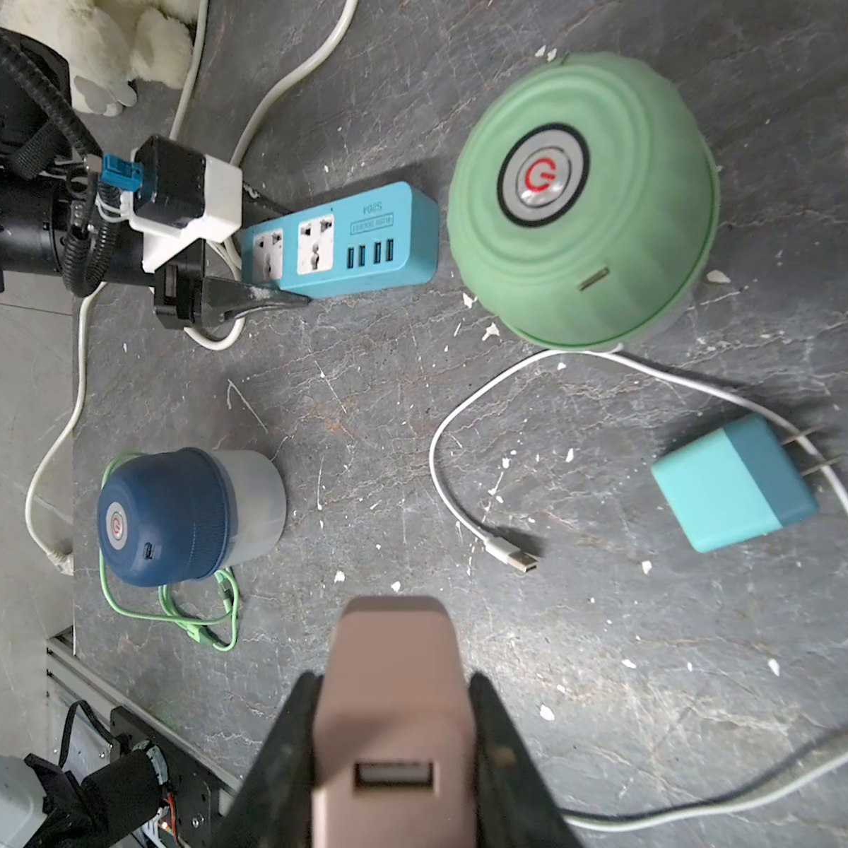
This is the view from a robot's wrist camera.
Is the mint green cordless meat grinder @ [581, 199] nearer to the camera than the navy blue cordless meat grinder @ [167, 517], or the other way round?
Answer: the mint green cordless meat grinder
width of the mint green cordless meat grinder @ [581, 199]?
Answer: 9.2 cm
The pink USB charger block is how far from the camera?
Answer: 7.9 cm
